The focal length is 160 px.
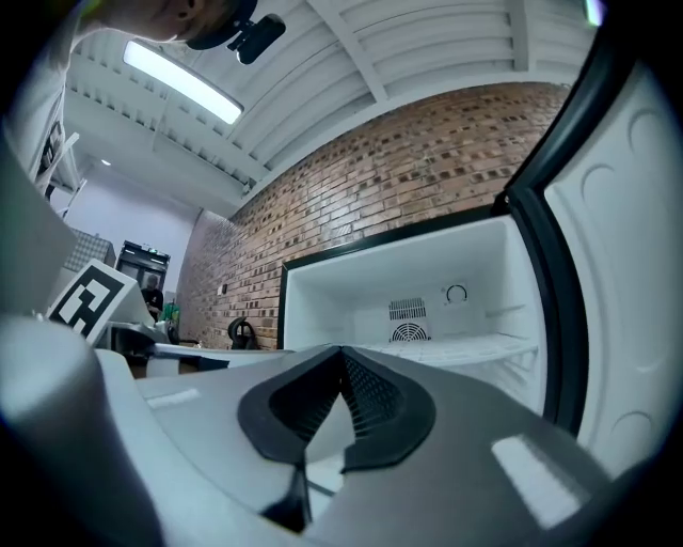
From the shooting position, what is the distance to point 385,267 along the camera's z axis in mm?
263

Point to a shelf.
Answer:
(460, 348)

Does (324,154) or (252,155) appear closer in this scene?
(324,154)

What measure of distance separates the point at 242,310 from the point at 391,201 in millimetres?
1211

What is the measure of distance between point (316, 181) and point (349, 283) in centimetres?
94.8

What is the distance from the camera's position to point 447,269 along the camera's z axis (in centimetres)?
27.2

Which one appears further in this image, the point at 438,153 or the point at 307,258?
the point at 438,153

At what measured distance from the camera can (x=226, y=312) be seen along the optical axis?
3.999 feet

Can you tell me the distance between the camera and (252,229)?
1356mm

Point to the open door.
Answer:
(631, 266)

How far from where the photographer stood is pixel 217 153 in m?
1.292

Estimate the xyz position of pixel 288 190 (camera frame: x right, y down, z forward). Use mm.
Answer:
(-432, -629, 1187)

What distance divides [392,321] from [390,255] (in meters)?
0.209

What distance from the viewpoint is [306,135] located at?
1411 mm

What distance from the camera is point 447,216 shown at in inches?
7.07

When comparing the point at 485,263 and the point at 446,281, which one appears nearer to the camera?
the point at 485,263

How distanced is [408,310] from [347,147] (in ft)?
3.636

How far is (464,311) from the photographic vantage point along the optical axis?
0.289m

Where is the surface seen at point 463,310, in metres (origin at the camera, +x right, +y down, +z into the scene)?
(0.262, 0.091, 0.291)
